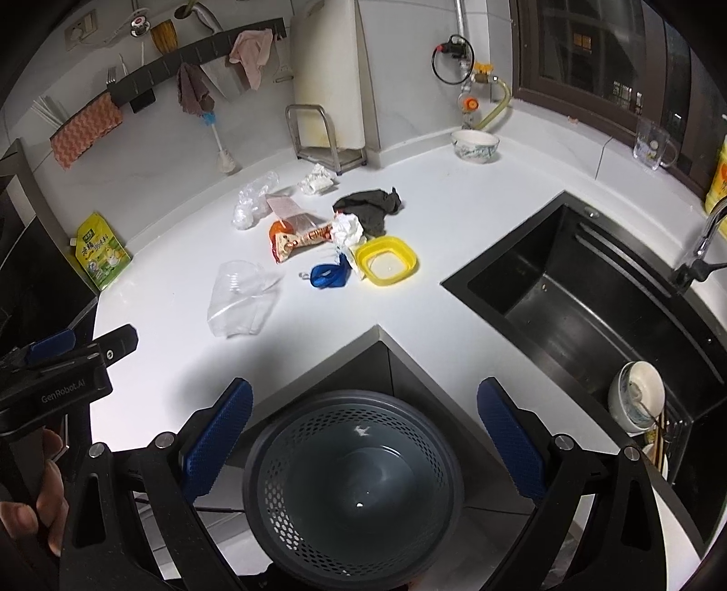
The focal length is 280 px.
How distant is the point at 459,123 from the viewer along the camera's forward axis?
0.60m

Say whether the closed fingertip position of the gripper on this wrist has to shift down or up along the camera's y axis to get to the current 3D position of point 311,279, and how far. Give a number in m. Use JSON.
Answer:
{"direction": "up", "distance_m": 0.073}

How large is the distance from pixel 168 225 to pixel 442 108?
755 mm

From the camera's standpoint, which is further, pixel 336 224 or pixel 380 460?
pixel 380 460

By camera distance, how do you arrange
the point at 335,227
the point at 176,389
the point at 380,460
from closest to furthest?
the point at 176,389, the point at 335,227, the point at 380,460

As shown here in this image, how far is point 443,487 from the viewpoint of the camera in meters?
0.27

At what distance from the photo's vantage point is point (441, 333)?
0.930 ft

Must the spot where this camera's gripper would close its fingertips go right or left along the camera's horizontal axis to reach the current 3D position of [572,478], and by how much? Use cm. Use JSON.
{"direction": "right", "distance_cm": 5.3}

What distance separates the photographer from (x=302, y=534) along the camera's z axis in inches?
11.90

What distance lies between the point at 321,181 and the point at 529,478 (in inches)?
21.09

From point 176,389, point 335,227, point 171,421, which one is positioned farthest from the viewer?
point 335,227

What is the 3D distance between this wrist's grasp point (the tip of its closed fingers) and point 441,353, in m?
0.16

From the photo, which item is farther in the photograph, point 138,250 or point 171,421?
point 138,250

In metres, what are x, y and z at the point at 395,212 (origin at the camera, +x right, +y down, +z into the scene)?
(0.048, -0.157, 0.434)

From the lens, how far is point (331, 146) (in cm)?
50.6

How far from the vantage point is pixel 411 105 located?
50.0cm

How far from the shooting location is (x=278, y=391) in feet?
0.88

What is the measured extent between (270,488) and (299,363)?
7.68 inches

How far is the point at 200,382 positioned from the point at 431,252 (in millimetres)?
338

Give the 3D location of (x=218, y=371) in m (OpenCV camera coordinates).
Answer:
(-0.172, 0.072, 0.288)

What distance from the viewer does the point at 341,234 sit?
1.189ft

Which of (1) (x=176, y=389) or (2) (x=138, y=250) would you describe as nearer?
(1) (x=176, y=389)

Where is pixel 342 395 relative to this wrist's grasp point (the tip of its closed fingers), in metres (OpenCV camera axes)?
(-0.029, 0.067, 0.195)

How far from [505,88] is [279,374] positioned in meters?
0.71

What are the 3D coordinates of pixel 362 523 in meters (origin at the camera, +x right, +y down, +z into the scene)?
(-0.006, 0.380, 0.389)

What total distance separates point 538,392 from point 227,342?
0.35 metres

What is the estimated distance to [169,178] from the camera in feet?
1.64
